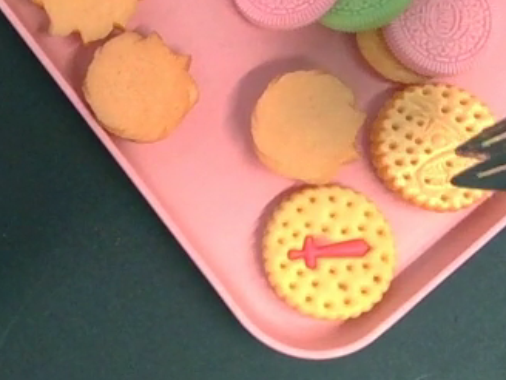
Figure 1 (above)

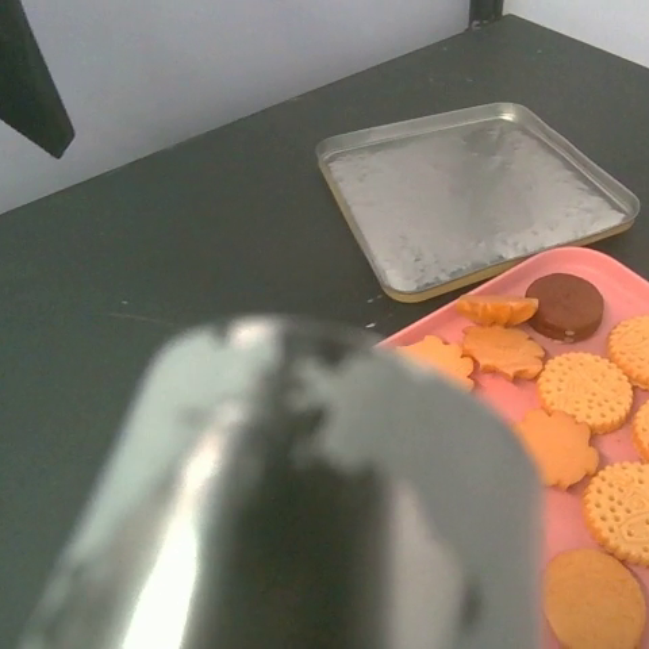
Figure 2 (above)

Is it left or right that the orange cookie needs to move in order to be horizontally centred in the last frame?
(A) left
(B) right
(A) left
